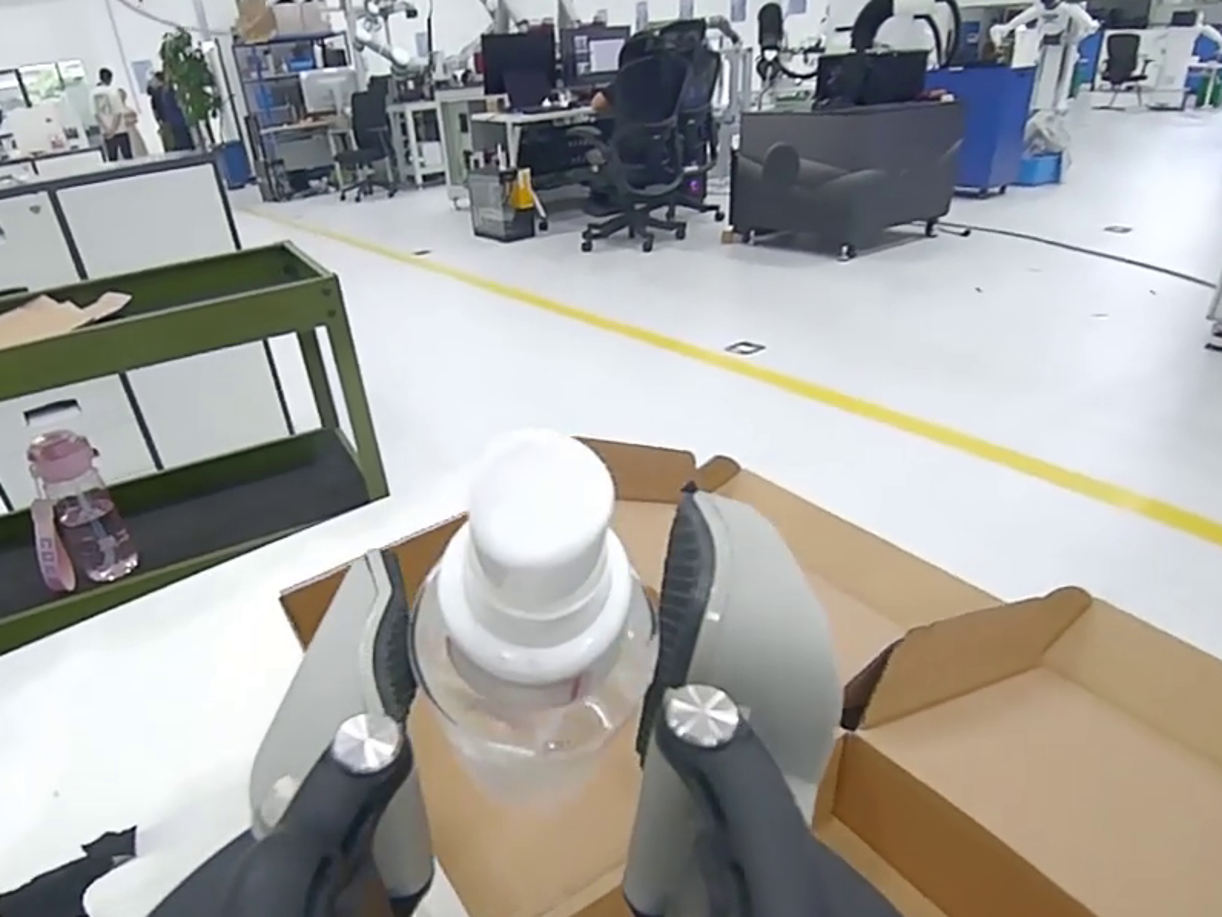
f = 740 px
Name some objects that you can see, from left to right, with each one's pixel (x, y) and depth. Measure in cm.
pink water bottle: [79, 529]; 101.9 cm
green potted plant: [184, 65]; 529.6 cm
computer monitor: [329, 91]; 552.2 cm
black office chair: [367, 163]; 579.2 cm
computer monitor: [521, 68]; 423.7 cm
computer monitor: [591, 52]; 439.0 cm
black office chair: [640, 162]; 390.0 cm
black office chair: [700, 128]; 405.6 cm
blue cabinet: [995, 99]; 383.2 cm
black office chair: [1119, 66]; 595.7 cm

